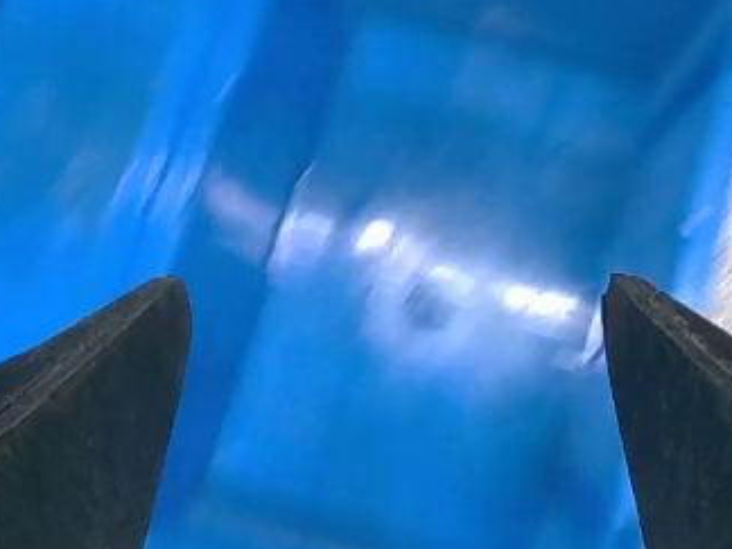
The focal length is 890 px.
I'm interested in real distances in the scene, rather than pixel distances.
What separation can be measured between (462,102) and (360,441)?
0.137 meters

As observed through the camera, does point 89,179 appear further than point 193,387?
Yes

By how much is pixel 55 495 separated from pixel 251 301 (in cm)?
23.9

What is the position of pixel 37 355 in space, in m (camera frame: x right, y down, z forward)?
(-0.038, 0.009, 0.107)

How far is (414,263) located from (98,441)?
0.803ft

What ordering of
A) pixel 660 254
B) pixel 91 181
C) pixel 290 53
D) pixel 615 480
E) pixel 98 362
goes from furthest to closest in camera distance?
pixel 91 181 > pixel 290 53 > pixel 660 254 > pixel 615 480 > pixel 98 362

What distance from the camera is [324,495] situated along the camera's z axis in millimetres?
341

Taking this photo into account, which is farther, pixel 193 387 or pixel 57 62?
pixel 57 62

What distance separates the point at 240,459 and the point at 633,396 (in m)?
0.235

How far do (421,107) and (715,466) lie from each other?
0.885 feet

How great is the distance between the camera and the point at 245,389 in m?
0.347

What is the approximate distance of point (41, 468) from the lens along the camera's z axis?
0.093 meters

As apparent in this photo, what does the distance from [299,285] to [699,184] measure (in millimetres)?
167

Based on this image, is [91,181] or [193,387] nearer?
[193,387]

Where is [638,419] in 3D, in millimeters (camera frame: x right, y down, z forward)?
(39, 21, 129)

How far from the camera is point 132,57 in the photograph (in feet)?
1.203

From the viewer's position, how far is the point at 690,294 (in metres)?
0.227

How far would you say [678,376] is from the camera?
11.0cm

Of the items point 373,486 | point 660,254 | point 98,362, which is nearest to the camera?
point 98,362

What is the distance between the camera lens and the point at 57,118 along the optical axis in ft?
1.205

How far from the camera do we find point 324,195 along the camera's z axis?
352 millimetres

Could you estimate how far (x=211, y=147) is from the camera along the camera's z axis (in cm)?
24.7

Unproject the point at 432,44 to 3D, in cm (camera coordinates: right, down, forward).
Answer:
(2.7, -9.4, 35.4)
